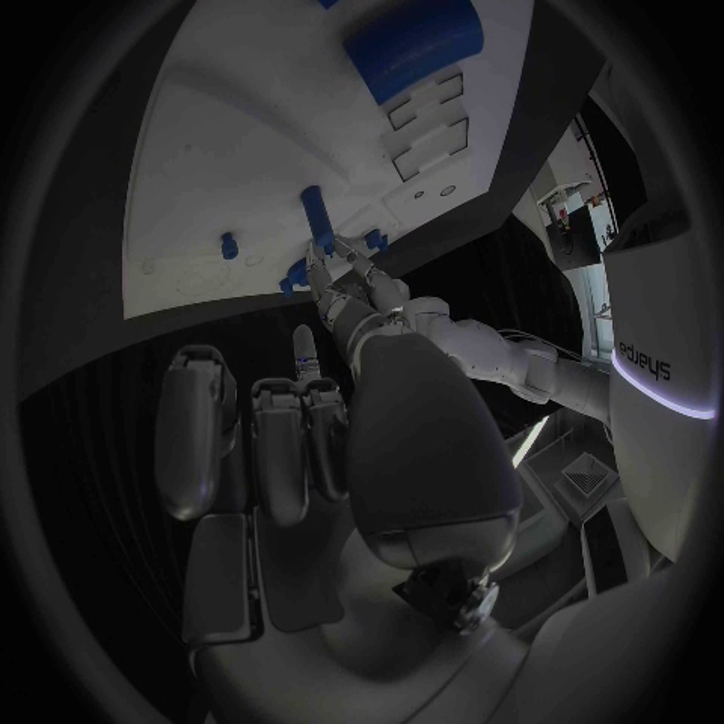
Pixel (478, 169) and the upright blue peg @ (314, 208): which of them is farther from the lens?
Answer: Pixel (478, 169)
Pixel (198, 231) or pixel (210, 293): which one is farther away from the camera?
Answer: Pixel (210, 293)
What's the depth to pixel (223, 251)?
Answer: 12.9 centimetres
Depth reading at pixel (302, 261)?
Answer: 26.5 centimetres
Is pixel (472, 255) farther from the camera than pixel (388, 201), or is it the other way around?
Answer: Pixel (472, 255)
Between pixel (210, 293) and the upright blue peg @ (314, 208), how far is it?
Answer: 17.5 centimetres
